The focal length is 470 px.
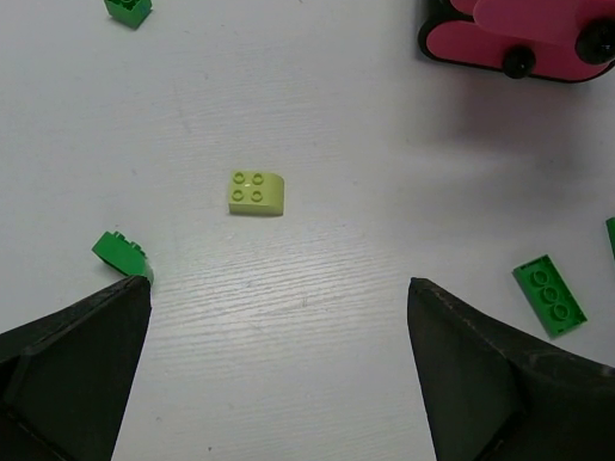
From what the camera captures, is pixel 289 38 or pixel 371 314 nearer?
pixel 371 314

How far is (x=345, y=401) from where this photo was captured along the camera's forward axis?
0.366 meters

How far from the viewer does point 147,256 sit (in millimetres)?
390

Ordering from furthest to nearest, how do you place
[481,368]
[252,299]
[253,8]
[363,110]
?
[253,8] > [363,110] > [252,299] > [481,368]

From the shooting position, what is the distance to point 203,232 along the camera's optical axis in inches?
15.83

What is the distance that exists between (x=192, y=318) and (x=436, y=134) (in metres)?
0.287

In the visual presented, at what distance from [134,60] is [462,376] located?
0.456 meters

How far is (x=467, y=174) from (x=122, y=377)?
1.287 ft

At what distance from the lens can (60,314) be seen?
0.107 meters

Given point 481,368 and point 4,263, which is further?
point 4,263

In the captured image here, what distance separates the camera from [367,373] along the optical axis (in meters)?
0.375

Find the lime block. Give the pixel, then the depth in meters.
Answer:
(256, 194), 0.399 meters

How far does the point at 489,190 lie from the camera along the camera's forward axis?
445mm

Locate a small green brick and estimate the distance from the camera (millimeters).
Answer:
[121,253], 357 millimeters

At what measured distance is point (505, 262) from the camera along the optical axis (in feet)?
1.382

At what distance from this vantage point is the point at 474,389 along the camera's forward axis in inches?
3.71

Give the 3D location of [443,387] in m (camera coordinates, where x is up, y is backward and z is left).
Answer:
(-0.038, -0.114, -0.033)

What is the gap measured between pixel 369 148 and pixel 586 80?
25.3 centimetres

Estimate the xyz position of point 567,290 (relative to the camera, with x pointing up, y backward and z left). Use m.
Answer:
(-0.052, -0.404, -0.222)
